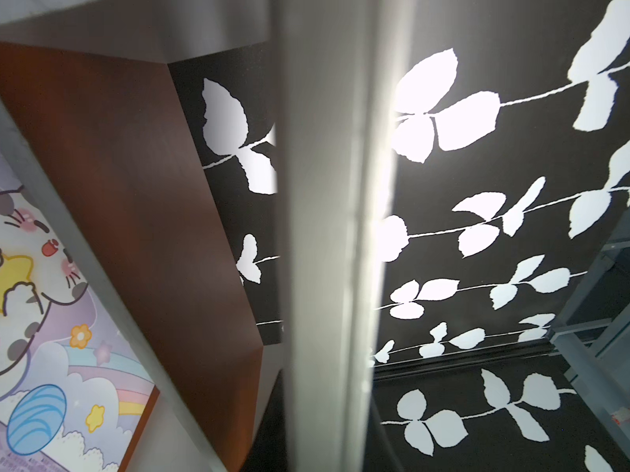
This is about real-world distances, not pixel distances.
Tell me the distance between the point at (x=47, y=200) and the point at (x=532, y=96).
51 cm
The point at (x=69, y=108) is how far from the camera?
11 cm
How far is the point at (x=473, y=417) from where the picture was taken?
69 cm
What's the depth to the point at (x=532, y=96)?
37 cm
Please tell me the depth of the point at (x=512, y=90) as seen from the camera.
36 cm
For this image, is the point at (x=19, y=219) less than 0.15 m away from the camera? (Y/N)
N
